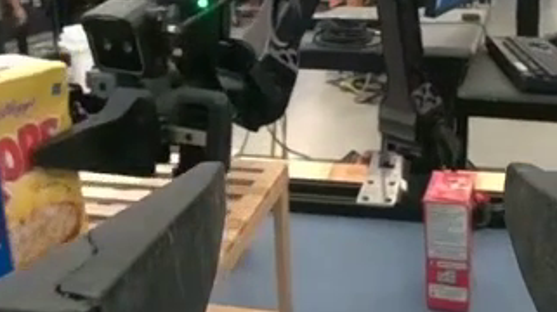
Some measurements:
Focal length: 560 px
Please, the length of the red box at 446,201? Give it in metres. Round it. Measured end to end, the red box at 446,201 is approximately 0.13 metres.
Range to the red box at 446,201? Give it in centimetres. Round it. The distance from the camera to the red box at 446,201 is 52 centimetres.
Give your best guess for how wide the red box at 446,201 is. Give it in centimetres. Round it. The red box at 446,201 is roughly 4 centimetres across.
